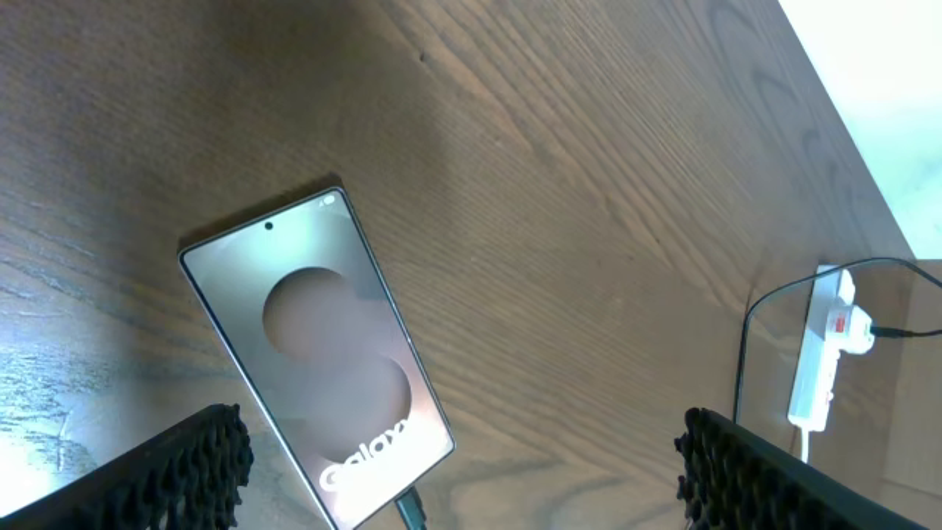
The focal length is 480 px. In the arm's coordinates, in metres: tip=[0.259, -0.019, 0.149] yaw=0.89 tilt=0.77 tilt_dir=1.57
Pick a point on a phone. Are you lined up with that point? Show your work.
Phone: at (286, 277)
Where the gripper would land, going straight down: (268, 337)
Error right in the picture: about 0.006 m
Error up in the picture: about 0.027 m
Picture right, in the arm's axes = (cos(yaw), sin(yaw)) = (cos(0.89), sin(0.89)) = (0.629, 0.777)
Picture up, in the arm's axes = (-sin(yaw), cos(yaw)) = (-0.777, 0.629)
Move = error right * picture right + error up * picture up = 0.006 * (0.629, 0.777) + 0.027 * (-0.777, 0.629) = (-0.017, 0.022) m
Target = tip + move = (0.259, -0.019) + (-0.017, 0.022) = (0.242, 0.003) m
Distance to move = sqrt((-0.017)^2 + 0.022^2) = 0.028 m
Lined up (within 0.02 m)? 0.028 >= 0.02, so no
